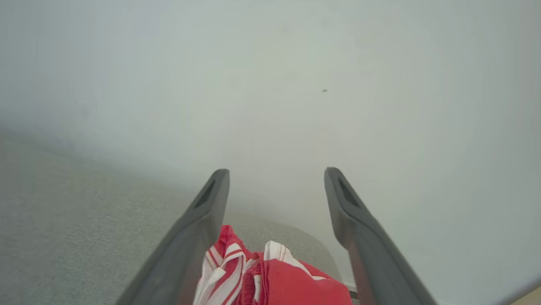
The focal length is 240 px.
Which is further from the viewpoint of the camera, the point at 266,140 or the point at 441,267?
the point at 441,267

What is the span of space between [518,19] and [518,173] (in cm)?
30.2

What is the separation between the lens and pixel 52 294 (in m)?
0.20

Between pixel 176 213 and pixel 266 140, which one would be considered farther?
pixel 266 140

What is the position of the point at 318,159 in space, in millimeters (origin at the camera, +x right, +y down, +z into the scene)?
(93, 14, 465)

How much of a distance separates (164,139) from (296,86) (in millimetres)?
265

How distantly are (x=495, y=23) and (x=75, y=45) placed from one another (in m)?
0.65

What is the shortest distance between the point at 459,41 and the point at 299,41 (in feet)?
0.81

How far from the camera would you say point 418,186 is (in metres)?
0.48

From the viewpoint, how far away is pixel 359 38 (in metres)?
0.37

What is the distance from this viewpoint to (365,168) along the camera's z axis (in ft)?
1.53

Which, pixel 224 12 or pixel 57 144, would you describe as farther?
pixel 57 144

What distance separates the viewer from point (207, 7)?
0.36 metres

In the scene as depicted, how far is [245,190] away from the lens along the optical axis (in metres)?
0.51

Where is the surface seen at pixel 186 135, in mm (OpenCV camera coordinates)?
(-156, -30, 461)

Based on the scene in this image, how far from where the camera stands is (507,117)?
39.8cm

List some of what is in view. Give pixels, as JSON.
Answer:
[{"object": "crumpled red-and-white garment", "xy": [284, 292]}]

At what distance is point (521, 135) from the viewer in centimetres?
41.0
